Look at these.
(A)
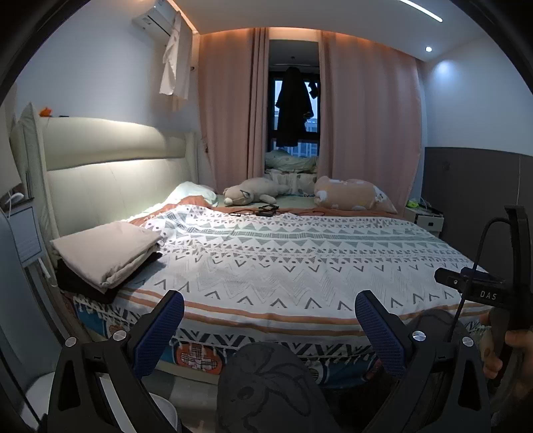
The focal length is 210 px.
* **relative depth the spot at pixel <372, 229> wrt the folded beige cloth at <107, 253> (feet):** 1.9
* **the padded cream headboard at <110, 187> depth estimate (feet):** 2.6
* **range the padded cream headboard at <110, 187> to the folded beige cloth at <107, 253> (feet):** 1.9
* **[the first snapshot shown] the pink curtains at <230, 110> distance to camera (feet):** 5.7
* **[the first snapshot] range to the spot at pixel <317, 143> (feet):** 8.7
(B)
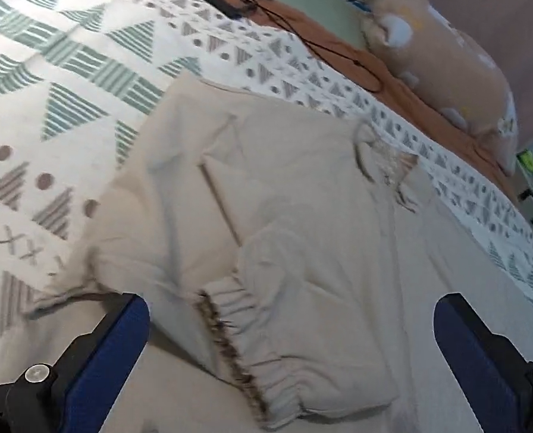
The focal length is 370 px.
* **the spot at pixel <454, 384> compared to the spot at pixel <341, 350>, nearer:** spot at pixel <341, 350>
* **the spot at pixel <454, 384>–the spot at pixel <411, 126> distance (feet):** 1.7
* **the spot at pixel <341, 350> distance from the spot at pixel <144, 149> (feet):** 0.8
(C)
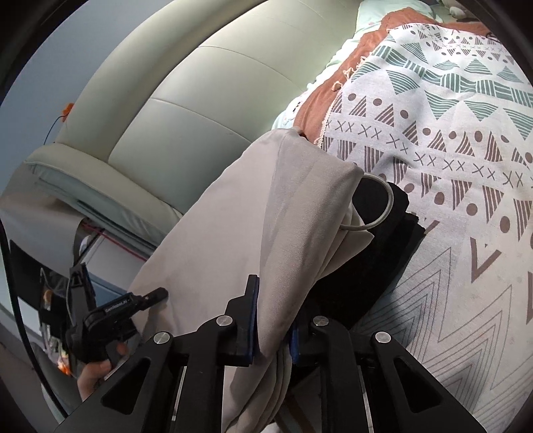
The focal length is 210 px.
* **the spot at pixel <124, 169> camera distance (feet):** 1.4
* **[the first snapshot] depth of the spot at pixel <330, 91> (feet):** 5.3
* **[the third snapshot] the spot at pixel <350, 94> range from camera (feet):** 0.9
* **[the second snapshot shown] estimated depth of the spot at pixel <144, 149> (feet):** 1.0
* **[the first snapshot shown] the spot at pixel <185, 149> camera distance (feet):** 5.9
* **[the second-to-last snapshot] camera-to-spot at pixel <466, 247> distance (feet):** 1.8
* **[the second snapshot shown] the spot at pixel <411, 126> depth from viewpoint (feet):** 2.2
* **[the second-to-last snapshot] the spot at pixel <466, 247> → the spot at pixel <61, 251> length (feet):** 1.9
